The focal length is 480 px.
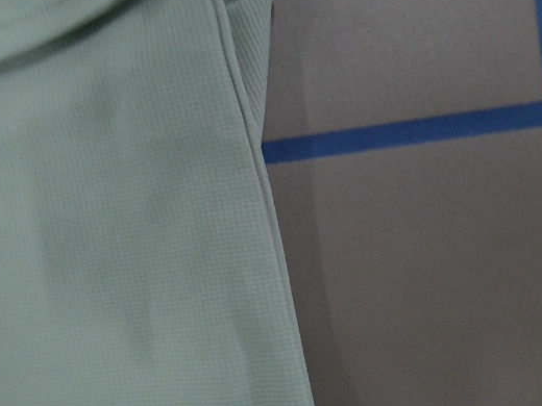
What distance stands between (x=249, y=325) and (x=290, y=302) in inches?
0.77

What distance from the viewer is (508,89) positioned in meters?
0.194

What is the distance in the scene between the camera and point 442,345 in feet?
0.643

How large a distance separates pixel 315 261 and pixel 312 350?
3.7cm

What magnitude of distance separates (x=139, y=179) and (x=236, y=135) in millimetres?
46

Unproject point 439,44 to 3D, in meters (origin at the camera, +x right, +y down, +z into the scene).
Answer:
(0.067, -0.064, 0.198)

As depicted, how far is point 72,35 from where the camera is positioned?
0.211 meters

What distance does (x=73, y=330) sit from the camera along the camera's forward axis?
0.209 meters

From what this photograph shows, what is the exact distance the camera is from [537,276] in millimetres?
192

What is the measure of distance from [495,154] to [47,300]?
0.655 feet

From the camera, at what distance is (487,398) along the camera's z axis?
0.194 meters

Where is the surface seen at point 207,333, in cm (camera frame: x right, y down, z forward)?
(-2.6, 5.5, 19.9)

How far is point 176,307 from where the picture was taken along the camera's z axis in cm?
20.2

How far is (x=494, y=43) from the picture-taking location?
0.195m

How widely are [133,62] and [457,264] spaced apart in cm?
15.8

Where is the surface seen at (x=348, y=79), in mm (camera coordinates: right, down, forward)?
(32, -51, 201)

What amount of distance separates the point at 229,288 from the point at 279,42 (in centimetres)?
10.5

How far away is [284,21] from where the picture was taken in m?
0.204
